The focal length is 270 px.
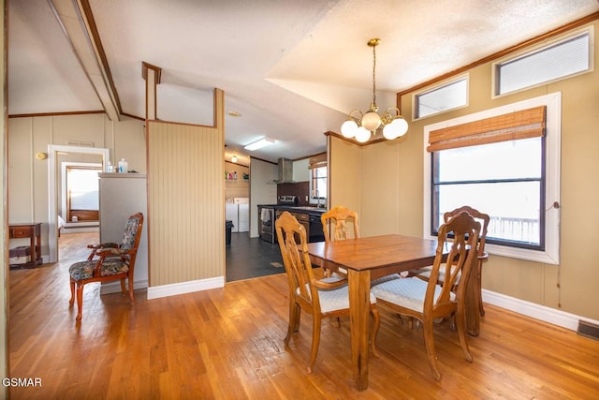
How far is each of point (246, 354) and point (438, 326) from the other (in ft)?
5.54

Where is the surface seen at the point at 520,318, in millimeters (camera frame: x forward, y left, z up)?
(2477, -2066, -1109)

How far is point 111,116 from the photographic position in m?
4.86

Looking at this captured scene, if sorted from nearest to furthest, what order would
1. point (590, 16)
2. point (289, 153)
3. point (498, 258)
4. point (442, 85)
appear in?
point (590, 16) → point (498, 258) → point (442, 85) → point (289, 153)

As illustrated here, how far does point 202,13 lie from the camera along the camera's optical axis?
2.03m

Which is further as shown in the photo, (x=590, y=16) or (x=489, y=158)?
(x=489, y=158)

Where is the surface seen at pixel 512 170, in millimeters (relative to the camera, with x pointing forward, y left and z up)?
(2686, -2155, 294)

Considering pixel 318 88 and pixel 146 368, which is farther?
pixel 318 88

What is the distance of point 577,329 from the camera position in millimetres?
2219

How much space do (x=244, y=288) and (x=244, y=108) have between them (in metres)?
2.70

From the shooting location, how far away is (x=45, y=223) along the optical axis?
4.55 meters

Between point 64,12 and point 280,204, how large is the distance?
18.7 feet

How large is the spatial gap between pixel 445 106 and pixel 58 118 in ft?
20.7

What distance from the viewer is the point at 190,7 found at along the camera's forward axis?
1974mm

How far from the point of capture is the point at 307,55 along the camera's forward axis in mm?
2666

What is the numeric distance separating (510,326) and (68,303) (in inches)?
173

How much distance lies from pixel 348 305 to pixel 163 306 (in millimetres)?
2070

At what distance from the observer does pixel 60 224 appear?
623cm

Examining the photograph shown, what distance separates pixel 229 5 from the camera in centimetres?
193

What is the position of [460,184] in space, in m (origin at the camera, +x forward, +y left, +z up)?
(3.15, -1.91, 0.19)

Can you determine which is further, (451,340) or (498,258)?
(498,258)

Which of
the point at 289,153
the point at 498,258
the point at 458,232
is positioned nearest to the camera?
the point at 458,232

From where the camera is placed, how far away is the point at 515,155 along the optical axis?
8.74 ft
